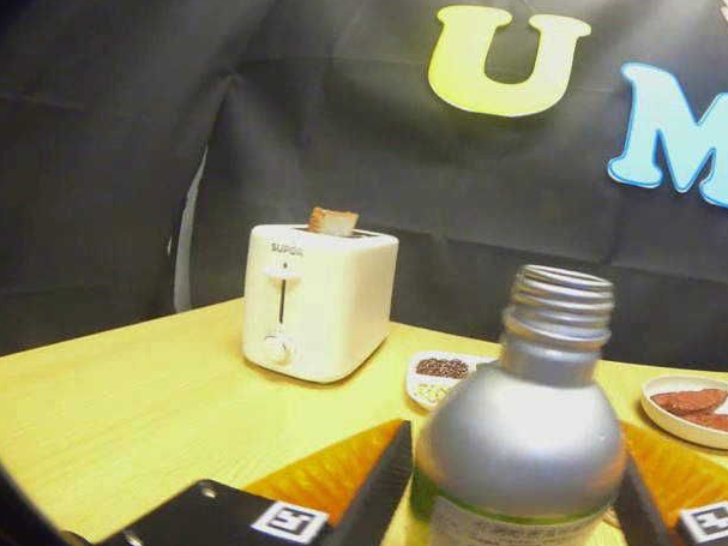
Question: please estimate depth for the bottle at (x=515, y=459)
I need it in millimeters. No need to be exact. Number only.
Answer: 80

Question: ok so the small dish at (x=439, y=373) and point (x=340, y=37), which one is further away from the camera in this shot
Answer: point (x=340, y=37)

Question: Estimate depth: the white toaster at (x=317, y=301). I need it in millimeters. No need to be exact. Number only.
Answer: 372

